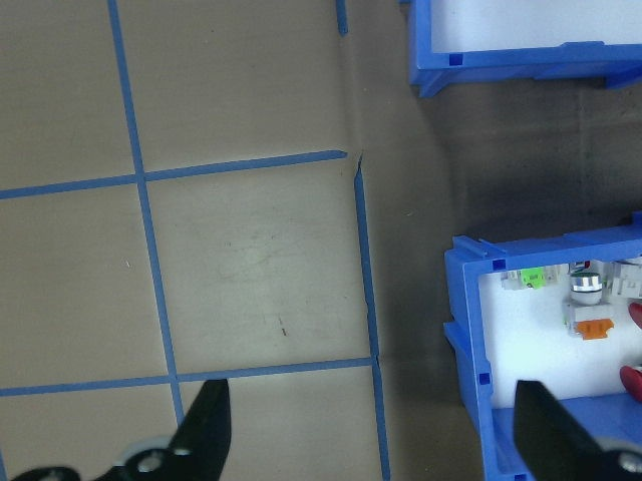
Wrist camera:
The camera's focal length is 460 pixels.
How far is the spot at pixel (449, 123) from where the picture was taken?

486 millimeters

Now find how far the spot at pixel (582, 189) is from the spot at pixel (266, 19).

376 millimeters

Depth of the spot at pixel (145, 104) from the viewer?

500 millimeters

How far does the spot at pixel (582, 189) lie from the point of view of this shot?

488 millimeters

